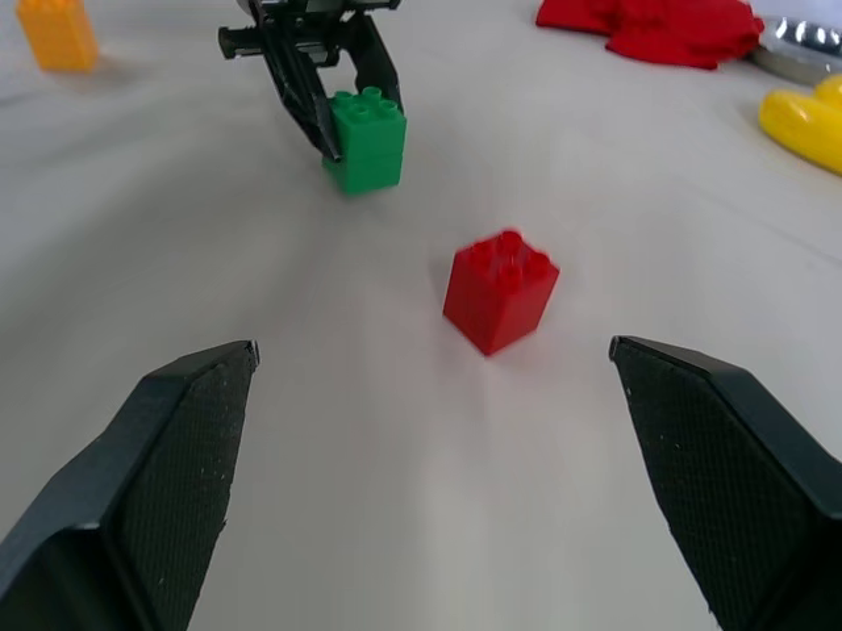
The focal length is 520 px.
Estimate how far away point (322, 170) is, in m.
0.307
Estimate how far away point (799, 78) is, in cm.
50.9
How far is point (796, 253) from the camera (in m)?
0.297
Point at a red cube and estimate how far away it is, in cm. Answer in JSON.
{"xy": [501, 285], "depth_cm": 19.9}
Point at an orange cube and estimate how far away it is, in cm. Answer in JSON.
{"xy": [57, 25], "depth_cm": 32.6}
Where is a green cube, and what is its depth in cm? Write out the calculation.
Location: (370, 121)
Endpoints: (364, 89), (376, 156)
Size in pixels = √((376 − 364)² + (156 − 89)²) = 68 px
True size ≈ 3.5 cm
Distance = focal length × true size / size in pixels = 520 × 3.5 / 68 = 26.8 cm
